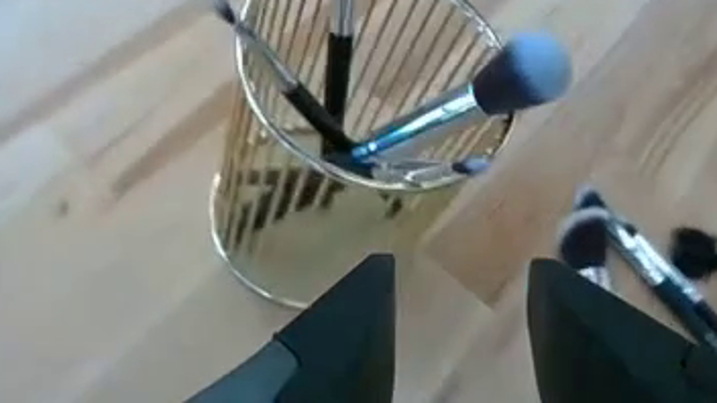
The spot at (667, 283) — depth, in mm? 287
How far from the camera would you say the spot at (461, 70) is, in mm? 206
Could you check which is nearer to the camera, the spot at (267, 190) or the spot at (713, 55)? spot at (267, 190)
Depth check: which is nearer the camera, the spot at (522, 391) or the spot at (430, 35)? spot at (430, 35)
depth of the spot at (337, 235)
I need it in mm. 197
